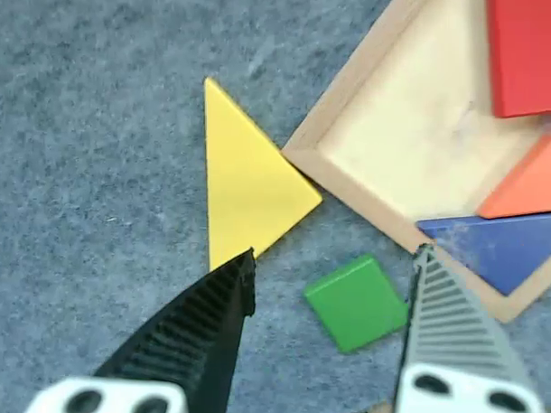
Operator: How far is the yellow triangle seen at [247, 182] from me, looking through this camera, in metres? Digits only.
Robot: 0.170
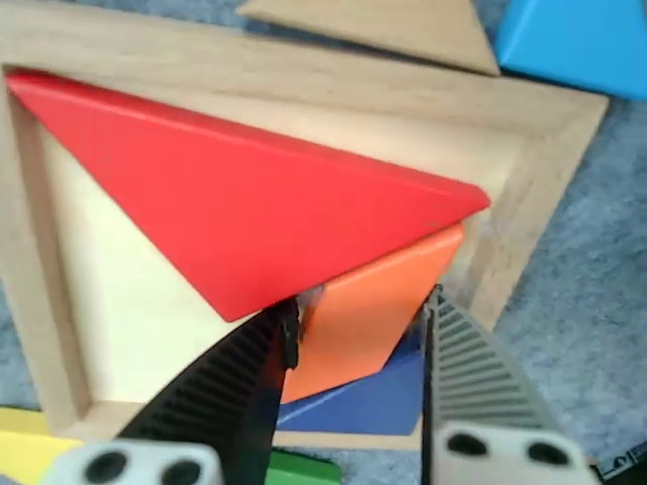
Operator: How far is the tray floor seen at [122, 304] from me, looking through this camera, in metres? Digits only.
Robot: 0.118
